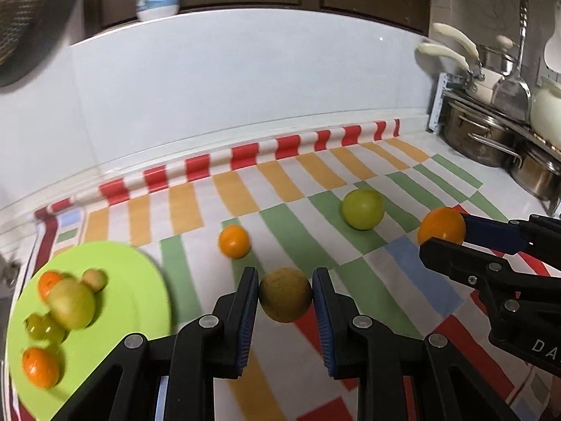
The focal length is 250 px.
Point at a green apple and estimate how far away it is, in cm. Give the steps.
Location: (363, 208)
Endpoints: (360, 188), (364, 230)
Apparent size = √((364 - 360)² + (230 - 188)²) = 42 px
Real size ≈ 4.8 cm
Depth = focal length × real size / apparent size = 250 × 4.8 / 42 = 28.6 cm
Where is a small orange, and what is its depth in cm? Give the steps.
Location: (234, 241)
Endpoints: (228, 225), (239, 258)
Apparent size = √((239 - 228)² + (258 - 225)²) = 35 px
Real size ≈ 3.5 cm
Depth = focal length × real size / apparent size = 250 × 3.5 / 35 = 25.0 cm
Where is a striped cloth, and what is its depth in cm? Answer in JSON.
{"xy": [370, 259], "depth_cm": 25.6}
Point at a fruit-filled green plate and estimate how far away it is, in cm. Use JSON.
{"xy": [132, 280], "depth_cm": 21.3}
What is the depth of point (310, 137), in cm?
41.7
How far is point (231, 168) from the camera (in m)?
0.390
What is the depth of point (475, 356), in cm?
15.7
